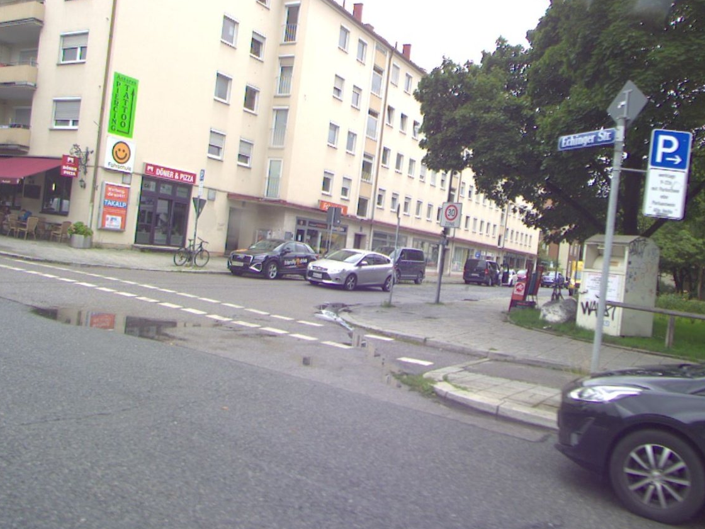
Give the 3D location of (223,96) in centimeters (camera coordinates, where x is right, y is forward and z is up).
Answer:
(-640, 3091, 802)

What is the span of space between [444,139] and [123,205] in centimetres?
1571

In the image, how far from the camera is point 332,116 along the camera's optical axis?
35.8 metres

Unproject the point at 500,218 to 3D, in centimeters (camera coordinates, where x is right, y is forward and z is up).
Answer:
(1575, 6543, 474)

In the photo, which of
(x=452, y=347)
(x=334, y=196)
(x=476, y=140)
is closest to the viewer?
(x=452, y=347)

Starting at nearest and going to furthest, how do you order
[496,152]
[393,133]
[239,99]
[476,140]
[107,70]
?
1. [496,152]
2. [476,140]
3. [107,70]
4. [239,99]
5. [393,133]

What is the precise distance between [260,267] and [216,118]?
1115cm

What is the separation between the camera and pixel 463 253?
57874mm

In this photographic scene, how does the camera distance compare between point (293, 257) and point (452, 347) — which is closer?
point (452, 347)

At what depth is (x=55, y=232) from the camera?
26.0 m

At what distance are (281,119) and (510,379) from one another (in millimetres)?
27424

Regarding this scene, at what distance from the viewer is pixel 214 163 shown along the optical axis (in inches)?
1209

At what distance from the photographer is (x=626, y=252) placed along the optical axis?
13.5 m

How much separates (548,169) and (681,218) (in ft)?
32.3

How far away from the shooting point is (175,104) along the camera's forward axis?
92.8 ft

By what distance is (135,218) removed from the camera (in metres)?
27.1

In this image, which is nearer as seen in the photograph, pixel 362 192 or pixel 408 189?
pixel 362 192

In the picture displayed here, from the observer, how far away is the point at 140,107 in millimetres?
26711

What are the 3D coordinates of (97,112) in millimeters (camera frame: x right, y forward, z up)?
(-10415, 25734, 6014)

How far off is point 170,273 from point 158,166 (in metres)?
8.74

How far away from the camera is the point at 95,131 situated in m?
25.8

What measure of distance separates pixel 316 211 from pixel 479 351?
24.8 meters
